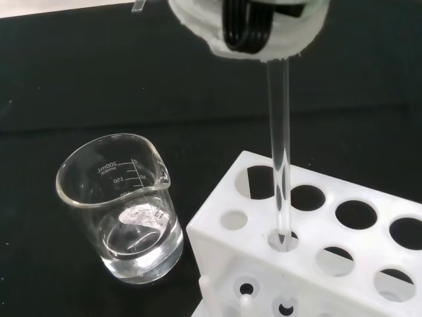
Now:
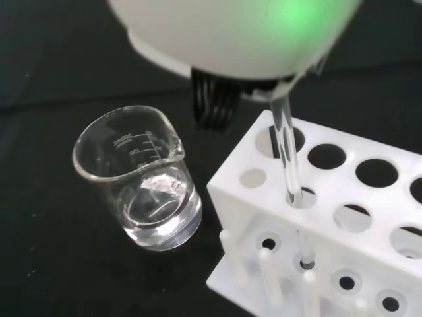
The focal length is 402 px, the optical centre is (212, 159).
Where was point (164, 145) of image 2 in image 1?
[149, 174]
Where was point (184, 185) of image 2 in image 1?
[166, 216]
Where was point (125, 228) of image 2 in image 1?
[103, 258]
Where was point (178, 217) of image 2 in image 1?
[159, 249]
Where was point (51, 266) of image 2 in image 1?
[22, 295]
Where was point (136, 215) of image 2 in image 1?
[116, 245]
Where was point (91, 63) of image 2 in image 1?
[81, 91]
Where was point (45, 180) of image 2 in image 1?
[24, 205]
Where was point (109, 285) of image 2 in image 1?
out of view
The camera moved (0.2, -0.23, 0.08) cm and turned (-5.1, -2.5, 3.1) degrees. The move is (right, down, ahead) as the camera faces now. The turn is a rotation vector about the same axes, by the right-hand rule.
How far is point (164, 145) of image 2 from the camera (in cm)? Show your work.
Same point in image 1: (149, 174)
Lens distortion: small
Without the rotation = (149, 174) rotated by (5.1, 2.5, -3.1) degrees = (167, 141)
Shift in y = 141 - 145 = -4 px, too small to triangulate
Depth ≈ 30.5 cm
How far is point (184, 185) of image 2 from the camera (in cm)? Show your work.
Same point in image 1: (166, 216)
Lens distortion: small
Without the rotation = (166, 216) rotated by (5.1, 2.5, -3.1) degrees = (186, 182)
Shift in y = 182 - 185 = -3 px, too small to triangulate
Depth ≈ 29.3 cm
